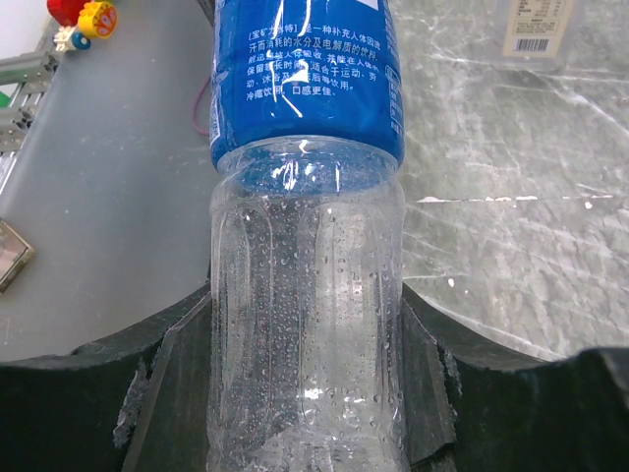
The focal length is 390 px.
Is distance camera to the point at (196, 190) smaller than 1000 mm?
Options: Yes | No

Yes

What is the range offset of the point at (298, 218) behind the point at (143, 347), in mm?

21 mm.

What's the depth to the point at (161, 93)?
Options: 562 mm | 817 mm | 1189 mm | 387 mm

562 mm

From the camera, how far is the point at (26, 30)?
Options: 1041 mm | 727 mm

727 mm

Estimate the distance between the camera and the point at (370, 409).
Options: 62 mm | 219 mm | 144 mm | 95 mm

95 mm

How far is the point at (316, 227) from where the picture was taken?
Options: 97 mm | 138 mm | 68 mm | 48 mm

97 mm

how far the point at (298, 218) from the point at (143, 347)
Options: 90 mm | 45 mm | 63 mm | 31 mm

45 mm

